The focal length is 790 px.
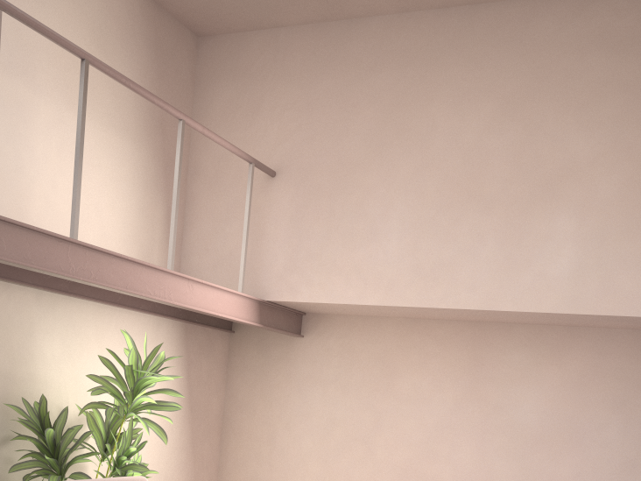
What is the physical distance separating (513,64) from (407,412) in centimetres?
255

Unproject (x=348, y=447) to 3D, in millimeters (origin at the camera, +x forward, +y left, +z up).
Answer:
(6457, -237, -1665)

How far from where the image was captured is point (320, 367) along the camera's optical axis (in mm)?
6722

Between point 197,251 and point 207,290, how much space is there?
1.09 m

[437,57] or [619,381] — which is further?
[437,57]

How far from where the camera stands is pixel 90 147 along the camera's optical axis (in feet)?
19.1

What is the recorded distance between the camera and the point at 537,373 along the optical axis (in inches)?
234

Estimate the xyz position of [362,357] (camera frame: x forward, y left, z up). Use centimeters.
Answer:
(658, -35, -93)

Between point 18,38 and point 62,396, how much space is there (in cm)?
215

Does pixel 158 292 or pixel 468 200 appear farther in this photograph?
pixel 468 200

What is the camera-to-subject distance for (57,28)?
5630 millimetres

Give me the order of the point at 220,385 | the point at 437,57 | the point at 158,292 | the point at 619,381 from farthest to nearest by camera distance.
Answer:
1. the point at 220,385
2. the point at 437,57
3. the point at 619,381
4. the point at 158,292

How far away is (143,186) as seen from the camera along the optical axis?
20.8 feet

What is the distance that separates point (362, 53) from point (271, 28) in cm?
81

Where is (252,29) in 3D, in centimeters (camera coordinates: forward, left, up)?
(680, 52, 153)

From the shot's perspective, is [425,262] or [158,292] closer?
[158,292]

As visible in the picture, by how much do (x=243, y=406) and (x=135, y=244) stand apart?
5.67 ft

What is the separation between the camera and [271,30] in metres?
6.76

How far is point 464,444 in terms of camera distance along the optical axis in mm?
6050

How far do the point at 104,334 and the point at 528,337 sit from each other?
3.12 m

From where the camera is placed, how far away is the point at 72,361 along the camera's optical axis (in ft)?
17.7

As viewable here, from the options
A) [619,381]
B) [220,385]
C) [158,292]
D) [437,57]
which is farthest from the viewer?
[220,385]

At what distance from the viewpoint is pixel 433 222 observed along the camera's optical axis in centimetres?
585
